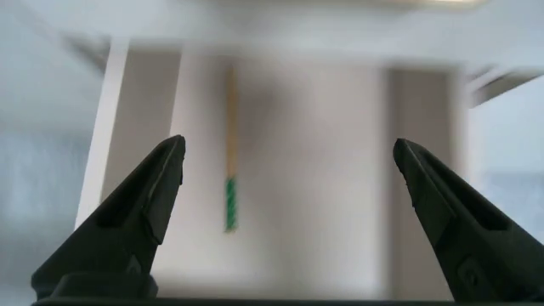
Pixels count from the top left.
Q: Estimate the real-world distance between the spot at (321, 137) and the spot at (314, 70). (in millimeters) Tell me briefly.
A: It comes to 110mm.
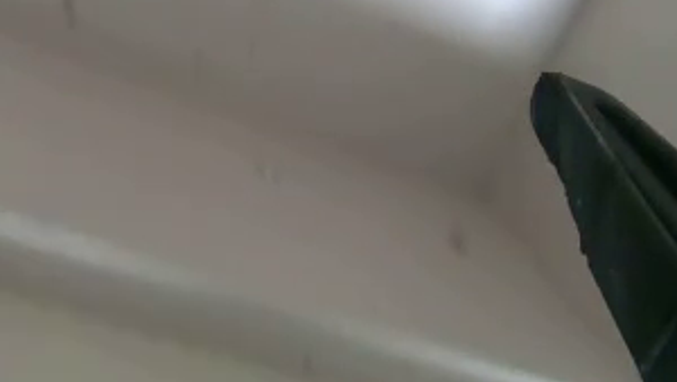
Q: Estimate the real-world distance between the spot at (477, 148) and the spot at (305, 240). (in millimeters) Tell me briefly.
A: It comes to 138mm.
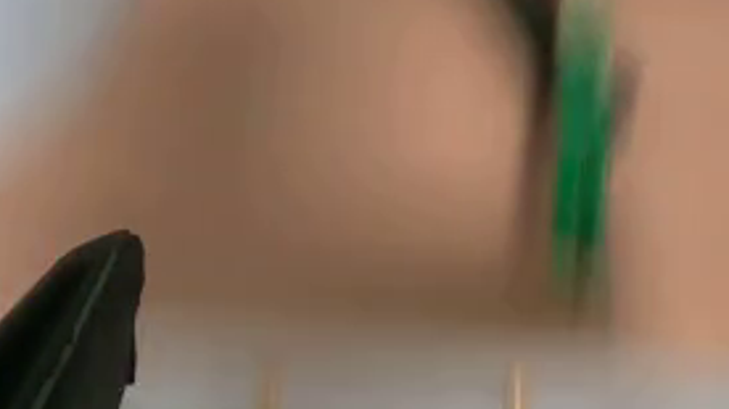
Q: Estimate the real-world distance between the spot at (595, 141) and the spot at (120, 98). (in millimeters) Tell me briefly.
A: It comes to 148mm.
